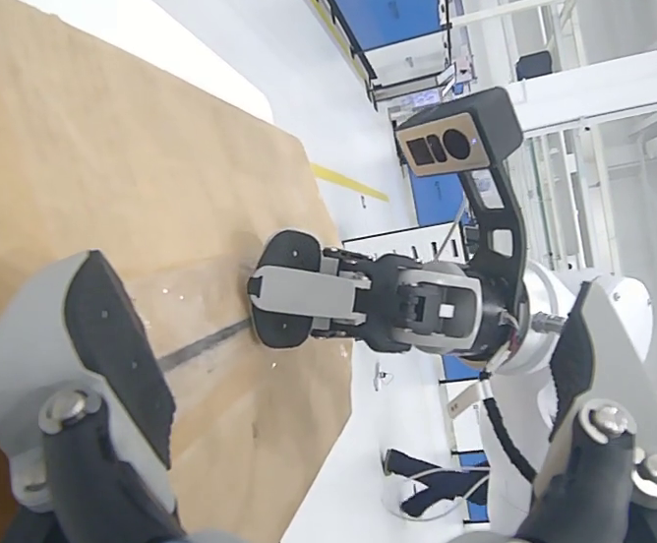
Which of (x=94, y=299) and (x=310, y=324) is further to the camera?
(x=310, y=324)

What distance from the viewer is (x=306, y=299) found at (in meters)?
0.219

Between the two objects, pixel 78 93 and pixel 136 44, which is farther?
pixel 136 44

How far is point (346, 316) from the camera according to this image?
0.749ft

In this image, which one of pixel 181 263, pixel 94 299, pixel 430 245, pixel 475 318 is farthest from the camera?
pixel 430 245

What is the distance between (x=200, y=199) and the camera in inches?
8.76

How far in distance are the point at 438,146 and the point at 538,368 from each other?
158mm

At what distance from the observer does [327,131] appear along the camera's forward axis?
354.2 cm

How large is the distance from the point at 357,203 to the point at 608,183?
14.047 ft

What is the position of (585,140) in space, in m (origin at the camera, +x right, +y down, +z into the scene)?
(3.660, -1.870, 6.453)

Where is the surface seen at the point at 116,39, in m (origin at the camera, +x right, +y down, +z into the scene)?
(-0.198, -0.216, 0.434)

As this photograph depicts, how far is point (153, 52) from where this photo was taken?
0.487 meters

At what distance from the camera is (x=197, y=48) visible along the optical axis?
1.907 ft

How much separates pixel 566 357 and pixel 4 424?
0.114 meters

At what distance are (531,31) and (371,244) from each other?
473.4 centimetres

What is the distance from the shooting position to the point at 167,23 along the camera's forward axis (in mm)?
523

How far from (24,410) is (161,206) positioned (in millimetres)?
121

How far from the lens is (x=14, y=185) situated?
0.430 feet

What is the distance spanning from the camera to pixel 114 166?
172mm

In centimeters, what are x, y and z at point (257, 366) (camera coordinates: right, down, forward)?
(-3.6, 4.9, 24.5)

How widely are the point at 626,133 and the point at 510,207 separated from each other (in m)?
7.408

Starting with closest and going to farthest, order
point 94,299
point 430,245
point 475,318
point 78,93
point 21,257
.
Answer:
point 94,299 → point 21,257 → point 78,93 → point 475,318 → point 430,245

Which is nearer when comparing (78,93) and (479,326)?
(78,93)
